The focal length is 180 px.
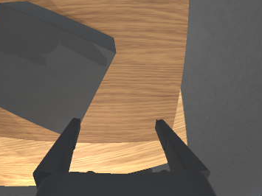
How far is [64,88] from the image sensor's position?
0.236 metres

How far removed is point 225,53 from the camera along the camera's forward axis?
4.158ft

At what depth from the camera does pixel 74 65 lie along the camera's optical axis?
0.221 metres

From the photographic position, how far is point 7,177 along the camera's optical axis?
49.1 cm

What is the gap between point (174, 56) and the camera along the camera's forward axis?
1.095ft

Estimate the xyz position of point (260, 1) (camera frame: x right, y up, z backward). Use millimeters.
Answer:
(1091, 726, -1078)

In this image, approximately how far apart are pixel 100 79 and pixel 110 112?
15.5 cm

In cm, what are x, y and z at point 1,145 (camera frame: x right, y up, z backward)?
(-35.7, -14.8, -41.1)

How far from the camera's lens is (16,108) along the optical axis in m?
0.243

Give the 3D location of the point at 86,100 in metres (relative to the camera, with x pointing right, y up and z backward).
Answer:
(-0.062, -0.004, -0.249)

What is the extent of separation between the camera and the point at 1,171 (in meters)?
0.472

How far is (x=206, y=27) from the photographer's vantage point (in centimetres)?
114.8

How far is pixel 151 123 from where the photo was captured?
0.408 meters
